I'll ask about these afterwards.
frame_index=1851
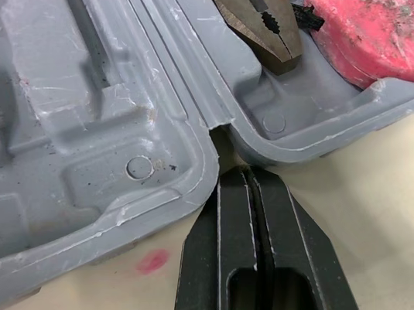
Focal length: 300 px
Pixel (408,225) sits 4 in from the camera.
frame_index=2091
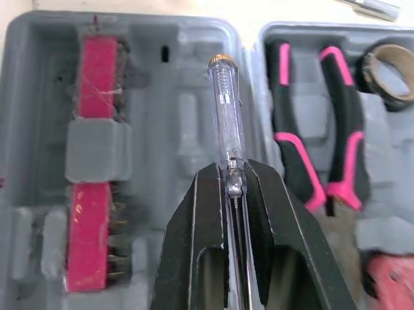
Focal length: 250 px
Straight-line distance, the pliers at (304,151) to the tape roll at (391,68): 3 in.
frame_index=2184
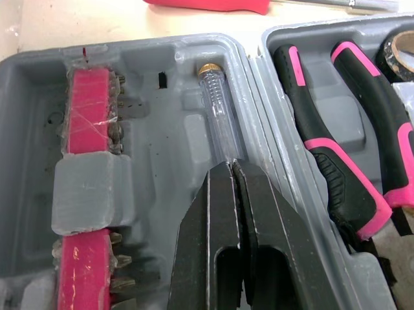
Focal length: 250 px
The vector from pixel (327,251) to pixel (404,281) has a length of 1 in.
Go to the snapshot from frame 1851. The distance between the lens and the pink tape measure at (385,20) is 4 in.
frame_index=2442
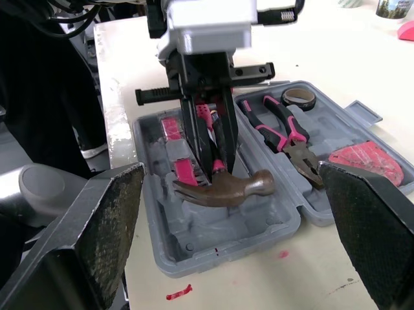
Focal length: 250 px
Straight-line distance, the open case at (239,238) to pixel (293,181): 3 in.
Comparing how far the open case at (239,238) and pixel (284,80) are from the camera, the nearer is the open case at (239,238).
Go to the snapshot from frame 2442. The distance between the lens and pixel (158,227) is 8 in.
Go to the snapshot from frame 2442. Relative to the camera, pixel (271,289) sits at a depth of 7 in.
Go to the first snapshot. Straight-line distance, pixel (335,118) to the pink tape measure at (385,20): 2 in.
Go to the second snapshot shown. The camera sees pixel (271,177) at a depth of 3 in.
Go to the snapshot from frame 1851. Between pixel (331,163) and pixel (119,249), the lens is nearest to pixel (119,249).
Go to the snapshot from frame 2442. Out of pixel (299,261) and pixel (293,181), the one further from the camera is pixel (293,181).
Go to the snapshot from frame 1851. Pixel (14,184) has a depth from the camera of 3 in.
